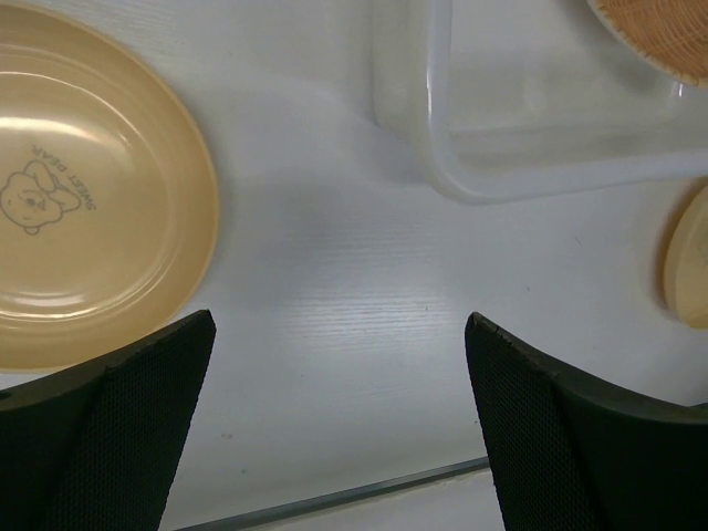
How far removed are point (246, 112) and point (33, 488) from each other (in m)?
0.26

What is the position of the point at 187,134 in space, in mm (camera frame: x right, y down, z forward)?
(-101, -82, 262)

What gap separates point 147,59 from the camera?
25.2cm

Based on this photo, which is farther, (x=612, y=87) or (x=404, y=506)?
(x=404, y=506)

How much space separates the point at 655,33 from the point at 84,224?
17.32 inches

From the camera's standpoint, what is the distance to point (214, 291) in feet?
1.01

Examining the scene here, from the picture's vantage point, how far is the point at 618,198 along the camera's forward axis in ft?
1.43

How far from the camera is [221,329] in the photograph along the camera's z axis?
317 millimetres

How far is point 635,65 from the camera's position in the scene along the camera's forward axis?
1.292 feet

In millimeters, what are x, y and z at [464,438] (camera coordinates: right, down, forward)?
(114, 175, 448)

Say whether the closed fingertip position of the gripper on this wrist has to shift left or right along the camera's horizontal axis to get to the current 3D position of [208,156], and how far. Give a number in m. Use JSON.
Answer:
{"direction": "left", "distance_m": 0.081}

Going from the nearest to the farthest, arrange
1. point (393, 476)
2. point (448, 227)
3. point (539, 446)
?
point (539, 446) < point (448, 227) < point (393, 476)

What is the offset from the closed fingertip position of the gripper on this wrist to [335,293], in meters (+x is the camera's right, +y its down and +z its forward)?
(-0.008, 0.002, 0.195)

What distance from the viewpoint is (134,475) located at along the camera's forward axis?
0.10m

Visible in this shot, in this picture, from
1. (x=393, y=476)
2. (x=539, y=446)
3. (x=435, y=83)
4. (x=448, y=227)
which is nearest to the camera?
(x=539, y=446)

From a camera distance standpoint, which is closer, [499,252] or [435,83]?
[435,83]

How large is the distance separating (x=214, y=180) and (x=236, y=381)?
15.6 cm

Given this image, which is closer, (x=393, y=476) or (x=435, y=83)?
(x=435, y=83)

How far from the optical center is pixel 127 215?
0.27m

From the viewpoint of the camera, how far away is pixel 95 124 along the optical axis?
0.25 metres

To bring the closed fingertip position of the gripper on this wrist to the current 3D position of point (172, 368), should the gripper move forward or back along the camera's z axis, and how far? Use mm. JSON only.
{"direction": "back", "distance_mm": 35}

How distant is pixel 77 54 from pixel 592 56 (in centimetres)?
38.9

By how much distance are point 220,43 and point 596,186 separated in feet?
0.79

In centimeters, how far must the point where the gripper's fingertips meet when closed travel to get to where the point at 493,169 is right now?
12.8

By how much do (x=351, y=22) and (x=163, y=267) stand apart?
20.6cm

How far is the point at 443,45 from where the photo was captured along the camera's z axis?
19.4 centimetres

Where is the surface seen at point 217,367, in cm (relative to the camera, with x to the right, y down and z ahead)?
(-10.2, 7.3, 32.4)
